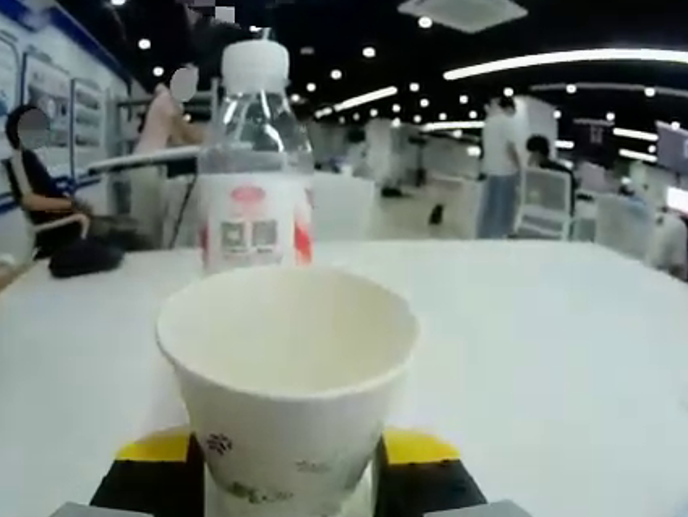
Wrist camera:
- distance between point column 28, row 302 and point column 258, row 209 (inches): 11
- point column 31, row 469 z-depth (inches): 3
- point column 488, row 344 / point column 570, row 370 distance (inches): 3
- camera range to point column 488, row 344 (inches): 9
